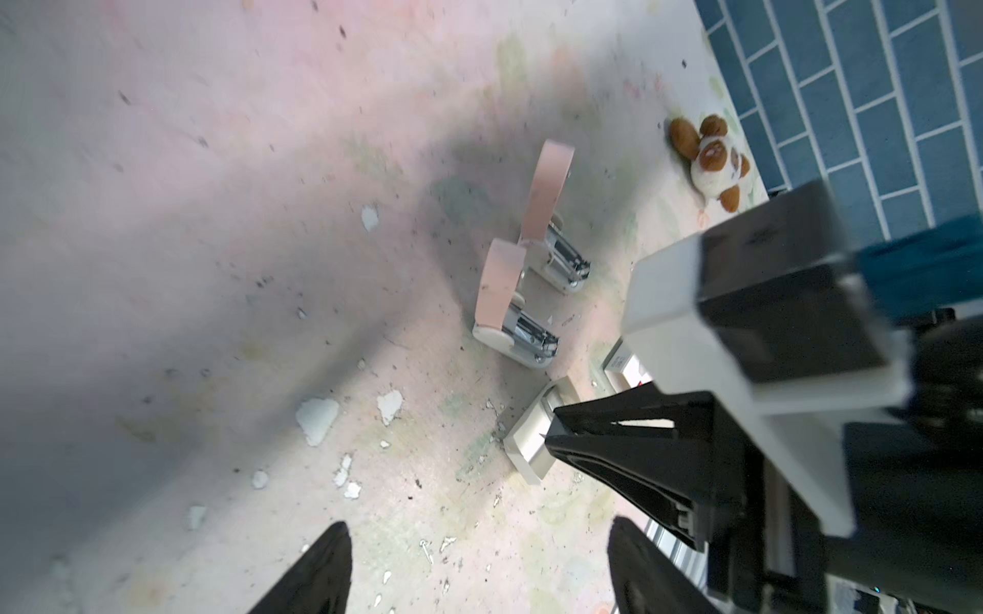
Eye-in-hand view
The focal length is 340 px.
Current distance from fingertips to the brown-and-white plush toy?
It measures 41.5cm.

